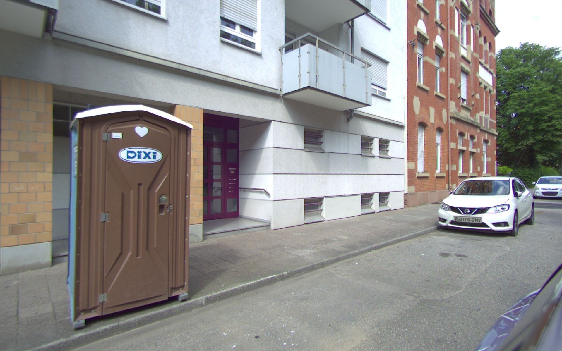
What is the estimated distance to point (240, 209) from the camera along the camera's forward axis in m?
8.80

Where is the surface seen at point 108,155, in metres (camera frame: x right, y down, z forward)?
(-1.71, -0.17, 2.95)

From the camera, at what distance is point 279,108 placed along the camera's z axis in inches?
307

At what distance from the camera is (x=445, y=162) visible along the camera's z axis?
52.0ft

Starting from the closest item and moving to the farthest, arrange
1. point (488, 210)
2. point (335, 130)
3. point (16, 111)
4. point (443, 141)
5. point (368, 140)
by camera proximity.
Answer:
point (16, 111) < point (488, 210) < point (335, 130) < point (368, 140) < point (443, 141)

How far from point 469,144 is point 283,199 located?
15.7 m

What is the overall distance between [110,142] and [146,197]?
659 millimetres

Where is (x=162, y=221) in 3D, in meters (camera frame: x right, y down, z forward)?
(-2.78, 1.15, 7.03)

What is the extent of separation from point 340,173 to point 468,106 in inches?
538

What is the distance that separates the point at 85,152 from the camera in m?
2.87

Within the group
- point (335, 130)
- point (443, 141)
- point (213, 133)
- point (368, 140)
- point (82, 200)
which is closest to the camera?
point (82, 200)

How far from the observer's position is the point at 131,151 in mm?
3102

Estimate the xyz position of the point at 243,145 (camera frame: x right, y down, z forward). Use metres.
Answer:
(-1.03, -0.78, 8.71)

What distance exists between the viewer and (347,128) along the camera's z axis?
32.4 ft

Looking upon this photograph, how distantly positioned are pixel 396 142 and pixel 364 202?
3.20m

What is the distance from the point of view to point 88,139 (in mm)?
2891

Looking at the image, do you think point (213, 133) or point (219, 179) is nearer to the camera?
point (219, 179)

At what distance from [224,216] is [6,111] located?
17.4 ft

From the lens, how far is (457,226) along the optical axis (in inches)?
310

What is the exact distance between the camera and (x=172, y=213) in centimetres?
610

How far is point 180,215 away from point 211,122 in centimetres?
314

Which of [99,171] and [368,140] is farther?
[368,140]

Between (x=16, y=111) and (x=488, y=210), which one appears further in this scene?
(x=488, y=210)
